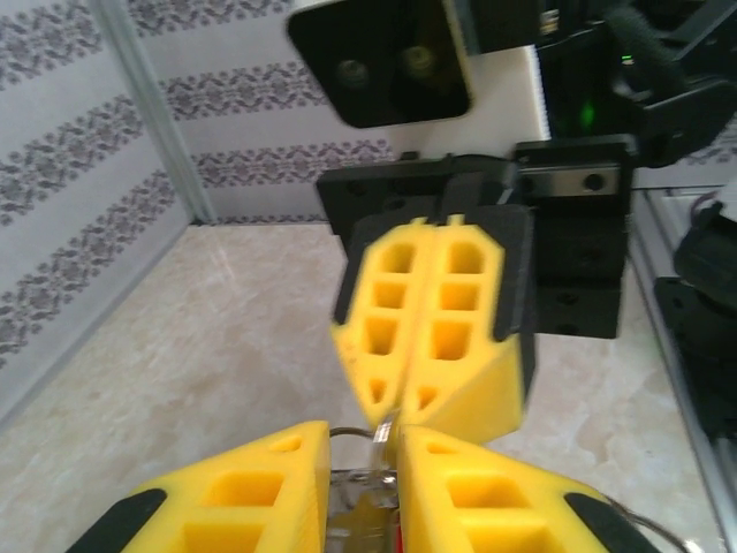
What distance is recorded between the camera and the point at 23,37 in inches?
22.85

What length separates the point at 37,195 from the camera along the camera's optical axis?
600 mm

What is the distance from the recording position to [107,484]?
0.442m

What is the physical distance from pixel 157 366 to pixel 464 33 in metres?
0.558

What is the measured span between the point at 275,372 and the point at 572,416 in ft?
1.022

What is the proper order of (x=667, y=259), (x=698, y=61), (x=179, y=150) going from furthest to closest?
(x=179, y=150), (x=667, y=259), (x=698, y=61)

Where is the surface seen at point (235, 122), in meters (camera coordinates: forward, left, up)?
(0.767, 0.213, 0.268)

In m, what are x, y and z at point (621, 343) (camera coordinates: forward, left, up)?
(0.463, -0.268, -0.065)

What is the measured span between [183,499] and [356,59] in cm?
10.6

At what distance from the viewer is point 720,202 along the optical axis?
0.354 meters

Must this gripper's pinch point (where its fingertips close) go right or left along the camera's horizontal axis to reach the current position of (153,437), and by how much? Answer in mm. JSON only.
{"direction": "left", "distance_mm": 221}

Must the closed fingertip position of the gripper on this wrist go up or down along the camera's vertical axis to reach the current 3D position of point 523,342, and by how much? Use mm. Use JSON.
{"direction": "up", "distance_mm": 19}

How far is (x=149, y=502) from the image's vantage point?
61 millimetres

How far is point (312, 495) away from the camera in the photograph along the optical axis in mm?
69

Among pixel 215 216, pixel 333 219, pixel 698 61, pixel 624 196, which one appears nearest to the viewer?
pixel 624 196

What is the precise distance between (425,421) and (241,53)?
0.723 metres

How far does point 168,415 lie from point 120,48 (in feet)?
1.897

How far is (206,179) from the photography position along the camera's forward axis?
0.859 meters

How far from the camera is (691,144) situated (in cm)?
20.4

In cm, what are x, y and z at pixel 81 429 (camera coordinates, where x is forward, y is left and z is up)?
(50.5, 31.5, -16.7)

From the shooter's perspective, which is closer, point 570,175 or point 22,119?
point 570,175

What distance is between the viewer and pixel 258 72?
2.295ft

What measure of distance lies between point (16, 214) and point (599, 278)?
2.227 ft

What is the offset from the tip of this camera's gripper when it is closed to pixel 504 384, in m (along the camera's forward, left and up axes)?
(0.016, -0.034, 0.009)

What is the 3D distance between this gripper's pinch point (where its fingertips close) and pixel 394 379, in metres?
0.021

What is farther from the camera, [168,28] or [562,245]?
[168,28]

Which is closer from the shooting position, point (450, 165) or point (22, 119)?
point (450, 165)
